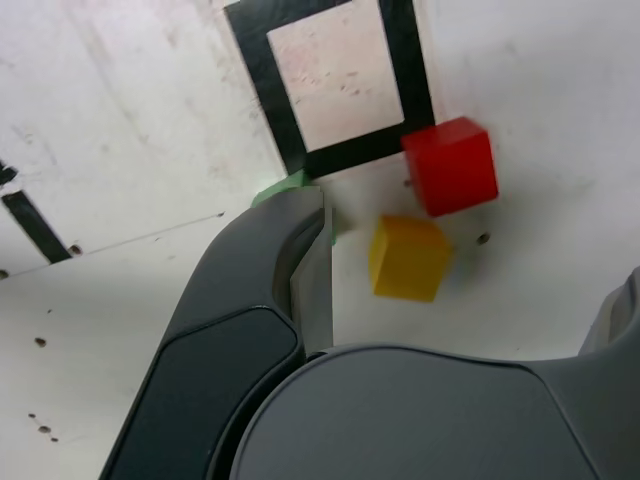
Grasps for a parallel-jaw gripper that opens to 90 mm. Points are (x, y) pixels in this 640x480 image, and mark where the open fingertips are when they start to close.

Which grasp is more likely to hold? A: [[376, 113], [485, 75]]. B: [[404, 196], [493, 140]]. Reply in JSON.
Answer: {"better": "B", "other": "misses"}

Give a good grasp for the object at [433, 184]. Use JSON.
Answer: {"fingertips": [[393, 176], [495, 144]]}

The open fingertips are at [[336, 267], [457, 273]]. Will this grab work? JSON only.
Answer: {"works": true}

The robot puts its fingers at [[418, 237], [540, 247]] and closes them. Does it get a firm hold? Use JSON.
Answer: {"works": false, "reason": "finger_hits_object"}

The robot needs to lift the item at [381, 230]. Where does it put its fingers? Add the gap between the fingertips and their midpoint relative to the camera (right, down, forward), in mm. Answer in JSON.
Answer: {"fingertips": [[342, 241], [463, 252]], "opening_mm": 82, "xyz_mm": [58, 5, 263]}

